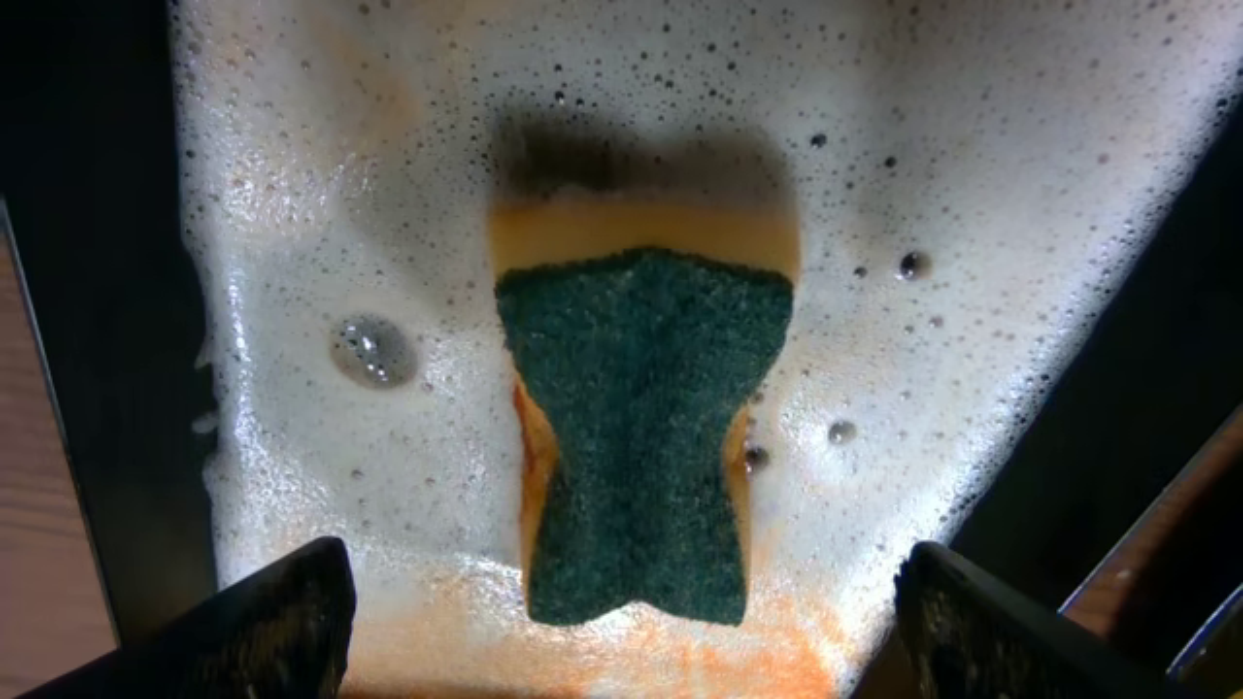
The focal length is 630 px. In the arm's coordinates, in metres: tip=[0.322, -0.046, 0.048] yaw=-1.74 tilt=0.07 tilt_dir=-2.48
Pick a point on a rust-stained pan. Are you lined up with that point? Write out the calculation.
Rust-stained pan: at (350, 232)
Spot straight below the gripper: (610, 396)
Gap right in the image ≈ -0.049 m
Gap up in the image ≈ 0.037 m
Image right, in the arm's axes = (cos(yaw), sin(yaw)) = (cos(-1.74), sin(-1.74)) = (-0.168, -0.986)
Image up, in the arm's axes = (-sin(yaw), cos(yaw)) = (0.986, -0.168)
Move = gap right × image right + gap up × image up = -0.049 × (-0.168, -0.986) + 0.037 × (0.986, -0.168) = (0.045, 0.042) m
New position = tip + move = (0.322, -0.046) + (0.045, 0.042) = (0.367, -0.004) m
Length of the move = √(0.045² + 0.042²) = 0.062 m
Lined up (within 0.02 m)? 0.062 ≥ 0.02, so no
